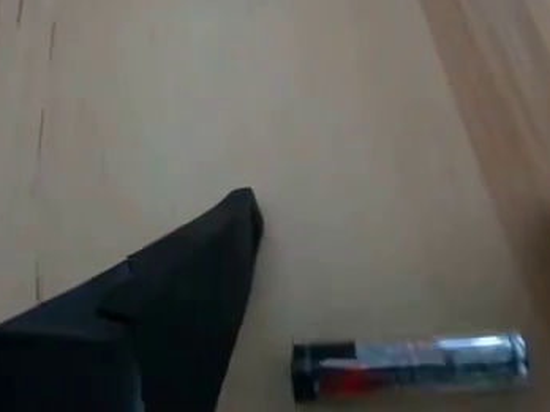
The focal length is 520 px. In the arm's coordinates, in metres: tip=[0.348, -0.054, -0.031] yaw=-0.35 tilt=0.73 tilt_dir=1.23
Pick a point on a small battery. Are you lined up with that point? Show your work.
Small battery: pixel (410, 362)
Where the gripper would land if it went straight down: (398, 219)
Offset right in the image: about -0.001 m
Offset up in the image: about -0.027 m
Image right, in the arm's axes = (cos(yaw), sin(yaw)) = (cos(-0.35), sin(-0.35)) = (0.939, -0.343)
Image up, in the arm's axes = (-sin(yaw), cos(yaw)) = (0.343, 0.939)
Move = offset right * image right + offset up * image up = -0.001 * (0.939, -0.343) + (-0.027) * (0.343, 0.939) = (-0.010, -0.025) m
Goal = tip + move = (0.348, -0.054) + (-0.010, -0.025) = (0.338, -0.079) m
Length of the move = sqrt((-0.010)^2 + (-0.025)^2) = 0.027 m
Lined up (within 0.02 m)? 0.027 >= 0.02, so no
